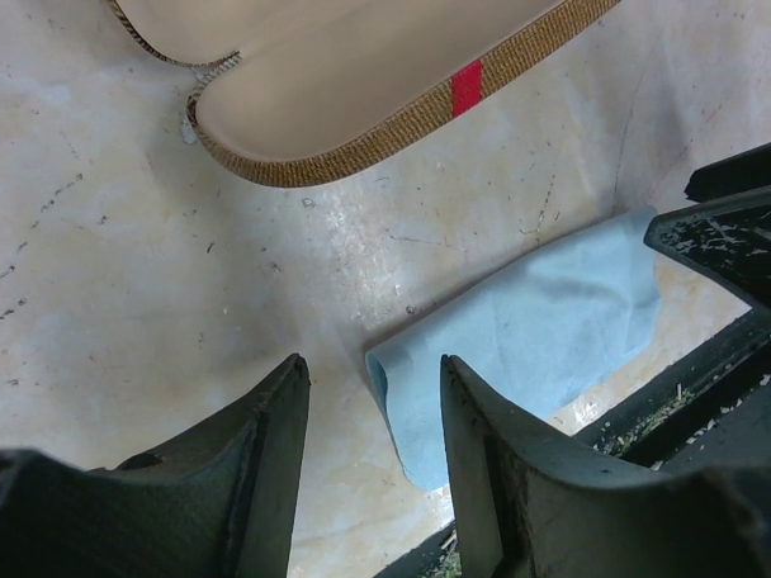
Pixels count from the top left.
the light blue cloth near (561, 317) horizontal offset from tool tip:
right: 7.5 cm
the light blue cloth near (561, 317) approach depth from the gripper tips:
4.4 cm
